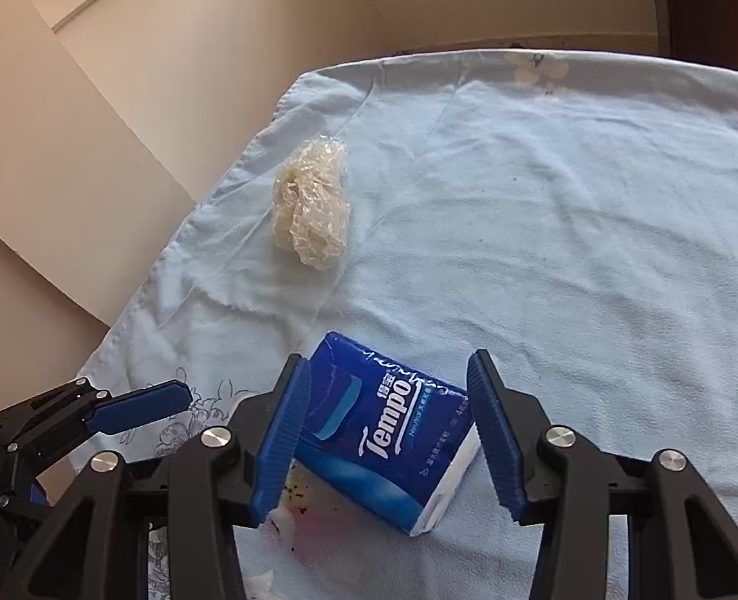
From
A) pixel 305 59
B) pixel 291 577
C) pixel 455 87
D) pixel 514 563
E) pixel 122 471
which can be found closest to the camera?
pixel 122 471

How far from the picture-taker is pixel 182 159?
81.7 centimetres

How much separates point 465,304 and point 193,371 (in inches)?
6.54

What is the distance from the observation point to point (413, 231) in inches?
8.30

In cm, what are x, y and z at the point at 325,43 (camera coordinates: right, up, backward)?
(-14.6, 79.0, -104.2)

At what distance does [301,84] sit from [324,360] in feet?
1.045

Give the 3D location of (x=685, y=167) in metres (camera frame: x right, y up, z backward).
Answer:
(0.164, 0.064, -0.148)

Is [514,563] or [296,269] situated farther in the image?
[296,269]

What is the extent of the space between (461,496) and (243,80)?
3.453 feet

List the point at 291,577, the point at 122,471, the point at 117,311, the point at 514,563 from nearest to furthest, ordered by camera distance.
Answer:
the point at 122,471
the point at 514,563
the point at 291,577
the point at 117,311

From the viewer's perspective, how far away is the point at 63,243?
480 mm

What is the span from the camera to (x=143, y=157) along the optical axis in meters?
0.555

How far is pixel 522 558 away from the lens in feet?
0.357

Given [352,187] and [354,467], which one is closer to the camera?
[354,467]

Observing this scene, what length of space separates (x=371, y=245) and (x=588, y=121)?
15.1 centimetres

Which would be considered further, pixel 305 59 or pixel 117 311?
pixel 305 59

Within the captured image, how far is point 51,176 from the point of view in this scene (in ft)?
1.428

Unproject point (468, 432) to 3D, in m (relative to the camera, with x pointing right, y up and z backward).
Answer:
(0.032, -0.044, -0.123)

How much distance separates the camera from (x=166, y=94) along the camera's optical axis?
0.732m

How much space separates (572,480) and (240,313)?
8.39 inches

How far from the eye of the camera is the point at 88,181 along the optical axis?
48.9 cm

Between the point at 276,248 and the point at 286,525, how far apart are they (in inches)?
6.78

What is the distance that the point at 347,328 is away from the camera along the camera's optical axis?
0.644 feet
